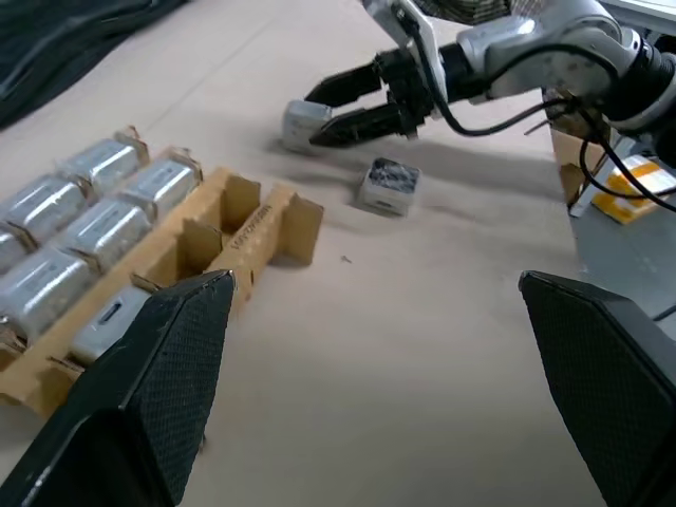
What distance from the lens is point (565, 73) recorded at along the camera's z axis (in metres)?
0.32

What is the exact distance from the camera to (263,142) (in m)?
0.38

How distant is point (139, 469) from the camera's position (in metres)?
0.06

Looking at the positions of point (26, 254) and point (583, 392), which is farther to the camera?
point (26, 254)

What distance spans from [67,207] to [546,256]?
0.33 m

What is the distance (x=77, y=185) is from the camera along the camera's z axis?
24.0cm

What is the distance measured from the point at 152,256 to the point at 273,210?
2.96 inches

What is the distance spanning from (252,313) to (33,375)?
11.1 cm

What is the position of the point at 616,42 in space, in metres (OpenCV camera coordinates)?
(0.198, -0.154, 0.297)

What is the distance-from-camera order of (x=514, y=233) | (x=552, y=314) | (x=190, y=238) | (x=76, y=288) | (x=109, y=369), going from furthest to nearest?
(x=514, y=233), (x=190, y=238), (x=76, y=288), (x=552, y=314), (x=109, y=369)

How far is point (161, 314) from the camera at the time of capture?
0.07 metres

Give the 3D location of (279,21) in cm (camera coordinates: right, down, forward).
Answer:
(-8.6, -32.8, 57.6)

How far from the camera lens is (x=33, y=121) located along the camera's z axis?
35.3 cm

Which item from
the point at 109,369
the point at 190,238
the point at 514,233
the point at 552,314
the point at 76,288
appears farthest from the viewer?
the point at 514,233

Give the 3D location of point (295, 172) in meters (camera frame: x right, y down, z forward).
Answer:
(-0.039, -0.071, 0.353)

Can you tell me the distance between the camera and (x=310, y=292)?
0.27 metres

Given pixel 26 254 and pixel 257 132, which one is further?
pixel 257 132

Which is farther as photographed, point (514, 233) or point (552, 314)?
point (514, 233)

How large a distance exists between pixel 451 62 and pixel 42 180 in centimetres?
29.1

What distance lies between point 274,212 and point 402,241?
106mm

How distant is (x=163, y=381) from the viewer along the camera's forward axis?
0.211 feet

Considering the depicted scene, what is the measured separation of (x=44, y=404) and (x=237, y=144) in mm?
255

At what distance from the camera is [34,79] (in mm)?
361
